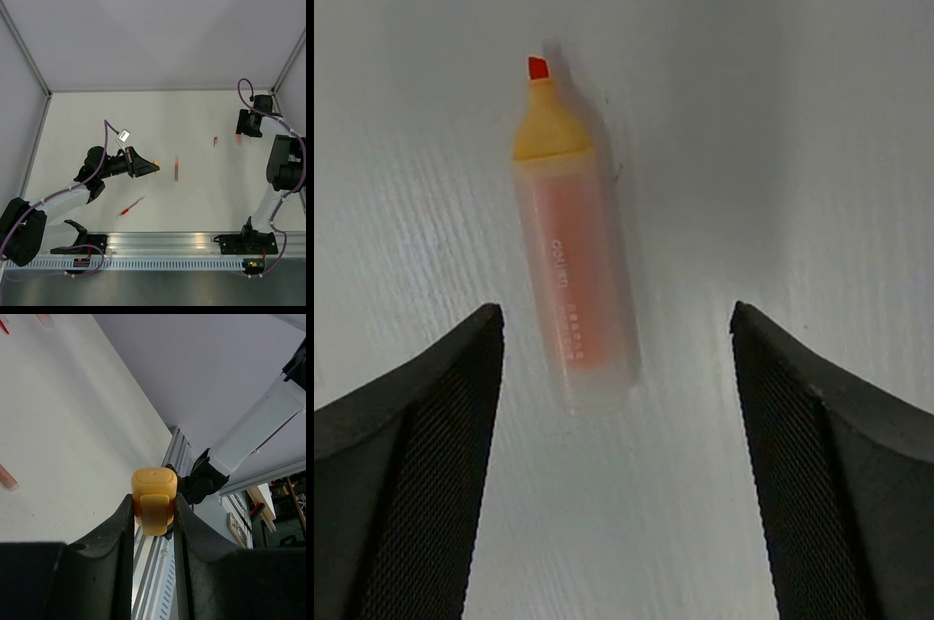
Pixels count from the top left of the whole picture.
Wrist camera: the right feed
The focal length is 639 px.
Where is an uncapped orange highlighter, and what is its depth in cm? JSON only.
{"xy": [574, 270], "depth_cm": 18.7}
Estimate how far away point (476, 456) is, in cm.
12.0
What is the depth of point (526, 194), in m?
0.18
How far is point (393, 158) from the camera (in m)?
0.18
